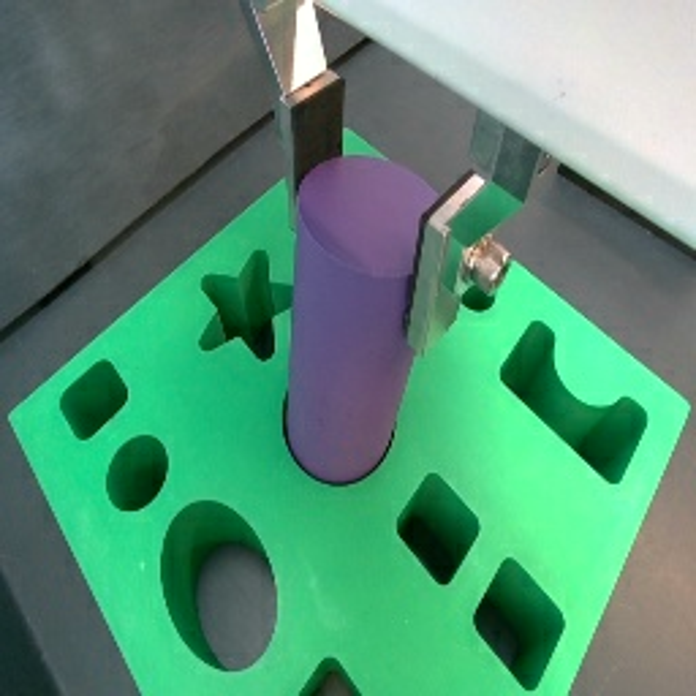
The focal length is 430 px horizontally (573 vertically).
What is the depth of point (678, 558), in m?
0.217
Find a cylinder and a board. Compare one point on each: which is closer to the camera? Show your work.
Cylinder: pixel (341, 354), depth ≈ 14.5 cm
Board: pixel (161, 409), depth ≈ 19.8 cm
Compare the depths: 14.5 < 19.8
Closer: cylinder
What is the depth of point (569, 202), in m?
0.330
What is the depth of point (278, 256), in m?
0.239
